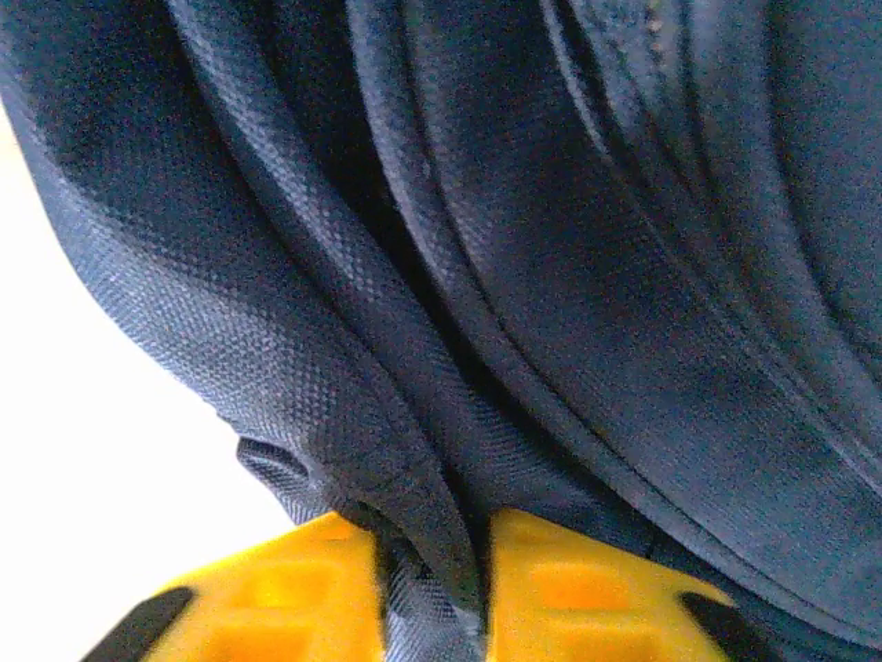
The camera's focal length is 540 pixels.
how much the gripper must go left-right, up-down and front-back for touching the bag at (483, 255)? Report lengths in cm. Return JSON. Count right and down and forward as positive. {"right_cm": 0.6, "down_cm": -5.0, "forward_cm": 0.0}
